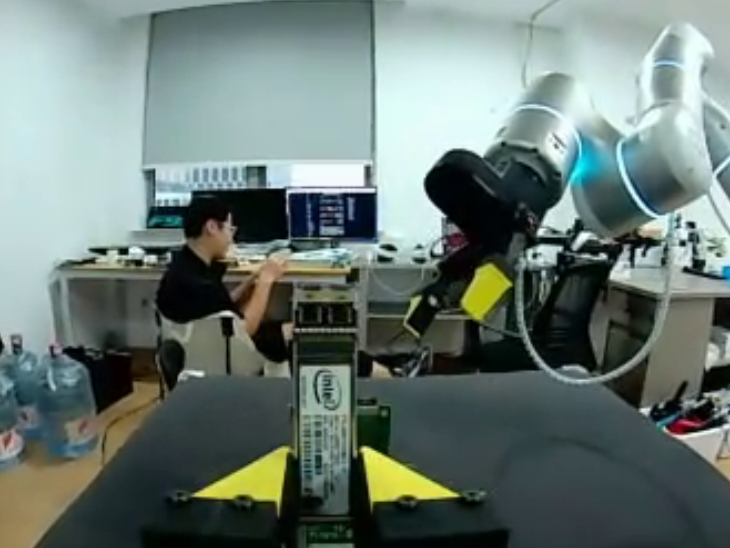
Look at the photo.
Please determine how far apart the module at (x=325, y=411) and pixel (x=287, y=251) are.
roughly 279.3cm

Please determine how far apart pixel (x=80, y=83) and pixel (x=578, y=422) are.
roughly 324.1cm

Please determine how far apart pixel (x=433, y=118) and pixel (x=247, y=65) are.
roughly 135.8cm

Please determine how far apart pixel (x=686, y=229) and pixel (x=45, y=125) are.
roughly 407.5cm

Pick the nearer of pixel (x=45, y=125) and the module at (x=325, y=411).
the module at (x=325, y=411)

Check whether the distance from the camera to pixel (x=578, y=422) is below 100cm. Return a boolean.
true

